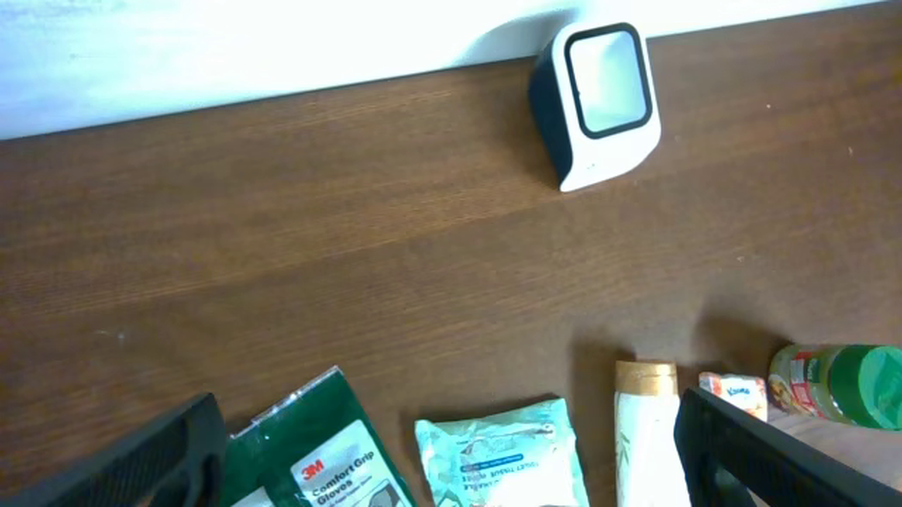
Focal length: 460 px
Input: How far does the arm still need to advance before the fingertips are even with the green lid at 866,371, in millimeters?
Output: 209 millimeters
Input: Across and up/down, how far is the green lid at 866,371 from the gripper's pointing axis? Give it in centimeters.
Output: 32.4 centimeters to the right; 16.6 centimeters down
